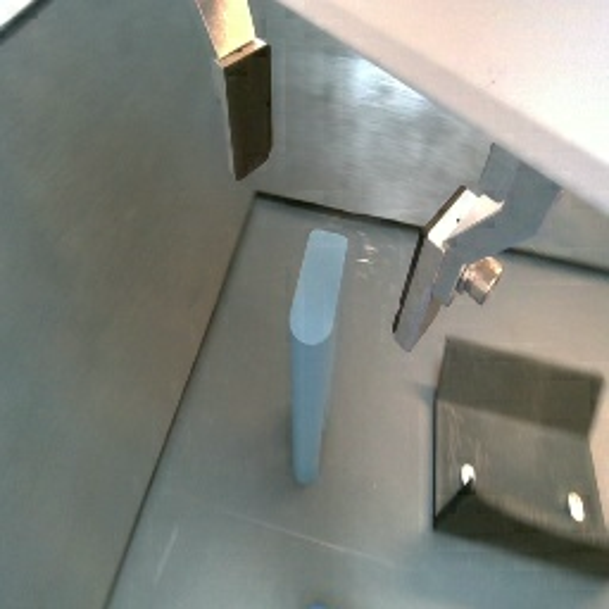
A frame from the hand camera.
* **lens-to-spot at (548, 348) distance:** 33.7 cm
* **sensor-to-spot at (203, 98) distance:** 38.5 cm
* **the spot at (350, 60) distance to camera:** 38.9 cm
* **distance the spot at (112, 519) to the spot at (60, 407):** 6.7 cm
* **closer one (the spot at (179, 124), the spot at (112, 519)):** the spot at (112, 519)
